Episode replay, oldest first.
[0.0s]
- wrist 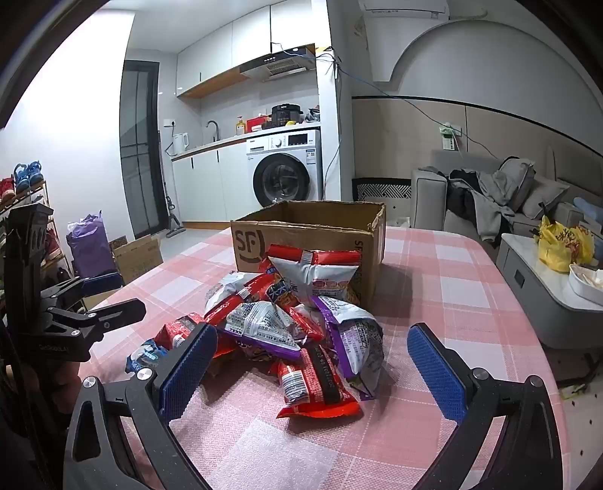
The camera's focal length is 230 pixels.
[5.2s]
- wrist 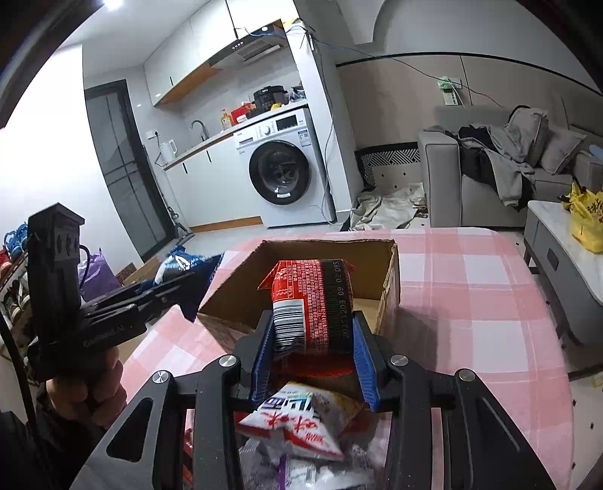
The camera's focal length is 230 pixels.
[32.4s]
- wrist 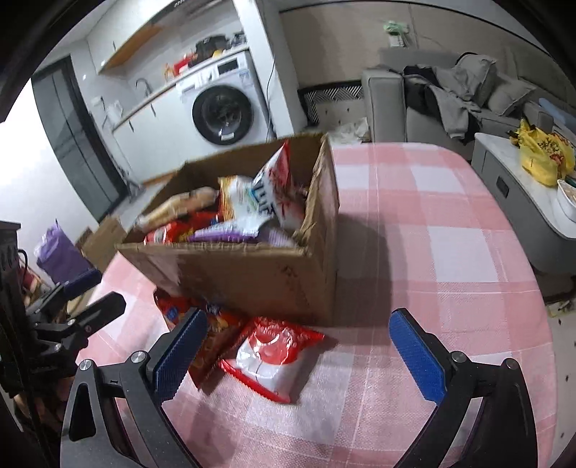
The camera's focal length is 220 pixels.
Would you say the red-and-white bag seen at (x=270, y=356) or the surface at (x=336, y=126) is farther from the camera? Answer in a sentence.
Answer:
Of the red-and-white bag seen at (x=270, y=356) and the surface at (x=336, y=126), the one with the larger depth is the surface at (x=336, y=126).
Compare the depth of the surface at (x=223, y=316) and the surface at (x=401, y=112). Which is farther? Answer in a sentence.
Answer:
Seen from the camera, of the surface at (x=223, y=316) and the surface at (x=401, y=112) the further one is the surface at (x=401, y=112).
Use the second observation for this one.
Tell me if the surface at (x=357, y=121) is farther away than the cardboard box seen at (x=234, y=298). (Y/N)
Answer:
Y.
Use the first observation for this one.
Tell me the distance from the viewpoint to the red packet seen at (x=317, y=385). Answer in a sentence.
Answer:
The camera sees the red packet seen at (x=317, y=385) at a depth of 17.2 cm.
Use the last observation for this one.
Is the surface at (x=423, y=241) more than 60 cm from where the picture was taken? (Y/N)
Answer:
N.
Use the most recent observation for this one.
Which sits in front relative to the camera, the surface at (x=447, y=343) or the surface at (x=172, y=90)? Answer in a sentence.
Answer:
Of the surface at (x=172, y=90) and the surface at (x=447, y=343), the one nearer the lens is the surface at (x=447, y=343).
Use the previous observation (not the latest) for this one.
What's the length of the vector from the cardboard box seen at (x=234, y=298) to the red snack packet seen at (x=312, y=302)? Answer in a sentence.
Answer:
The actual distance between the cardboard box seen at (x=234, y=298) and the red snack packet seen at (x=312, y=302) is close to 23.0 cm.
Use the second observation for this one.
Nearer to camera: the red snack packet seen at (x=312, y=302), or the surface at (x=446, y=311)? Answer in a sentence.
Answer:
Measured from the camera, the closer of the red snack packet seen at (x=312, y=302) and the surface at (x=446, y=311) is the red snack packet seen at (x=312, y=302).
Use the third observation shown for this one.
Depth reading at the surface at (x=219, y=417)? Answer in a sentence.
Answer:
The surface at (x=219, y=417) has a depth from the camera of 15.1 cm.
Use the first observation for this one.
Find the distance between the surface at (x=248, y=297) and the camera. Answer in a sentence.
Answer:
The camera's distance to the surface at (x=248, y=297) comes out to 25.2 cm.
